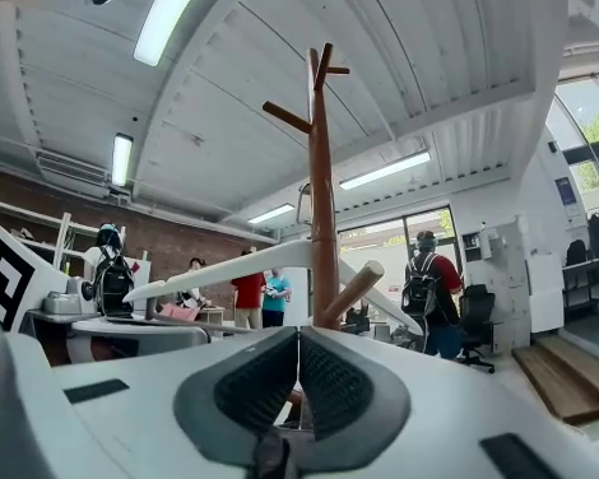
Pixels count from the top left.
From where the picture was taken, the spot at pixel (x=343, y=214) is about 14.1 feet away.
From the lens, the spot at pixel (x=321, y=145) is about 0.9 feet away.
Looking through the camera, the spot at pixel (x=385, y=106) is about 5.4 feet away.
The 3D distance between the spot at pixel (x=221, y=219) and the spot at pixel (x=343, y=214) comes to 9.3 feet.
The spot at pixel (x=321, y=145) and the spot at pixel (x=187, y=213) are 14.8 feet apart.
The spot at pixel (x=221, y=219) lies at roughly 14.0 feet from the camera.
